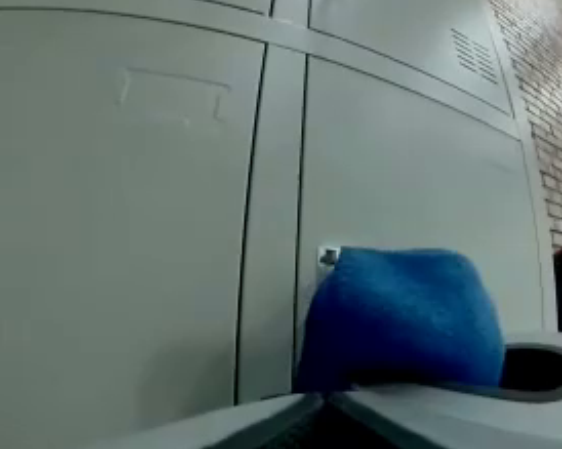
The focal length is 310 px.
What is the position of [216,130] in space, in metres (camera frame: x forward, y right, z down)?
(0.187, -0.040, -0.057)

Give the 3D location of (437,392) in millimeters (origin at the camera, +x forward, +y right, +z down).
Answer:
(87, 52, 57)

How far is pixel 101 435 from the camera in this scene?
5.07 inches

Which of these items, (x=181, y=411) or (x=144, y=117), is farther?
(x=144, y=117)

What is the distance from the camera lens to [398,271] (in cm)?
12.1

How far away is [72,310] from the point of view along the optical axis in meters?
0.142

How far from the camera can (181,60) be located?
192mm

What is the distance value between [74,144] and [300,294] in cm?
15.5

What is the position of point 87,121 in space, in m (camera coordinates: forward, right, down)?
(0.166, -0.113, -0.060)

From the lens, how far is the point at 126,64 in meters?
0.181

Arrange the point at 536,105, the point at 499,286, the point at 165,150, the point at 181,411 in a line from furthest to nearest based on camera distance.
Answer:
the point at 536,105
the point at 499,286
the point at 165,150
the point at 181,411

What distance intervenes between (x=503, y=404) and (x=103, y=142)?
0.713 feet

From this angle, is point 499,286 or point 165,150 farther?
point 499,286

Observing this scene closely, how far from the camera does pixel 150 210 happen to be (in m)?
0.165

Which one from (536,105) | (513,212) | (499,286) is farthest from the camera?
(536,105)

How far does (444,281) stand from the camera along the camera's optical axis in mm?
116

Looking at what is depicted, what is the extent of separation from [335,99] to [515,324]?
24.9 cm

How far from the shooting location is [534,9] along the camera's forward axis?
5.041ft

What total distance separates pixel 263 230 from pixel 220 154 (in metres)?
0.052

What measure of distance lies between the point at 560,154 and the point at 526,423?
166.0 cm

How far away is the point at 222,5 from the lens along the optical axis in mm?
213

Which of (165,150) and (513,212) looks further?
(513,212)

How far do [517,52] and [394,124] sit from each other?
167.2 cm
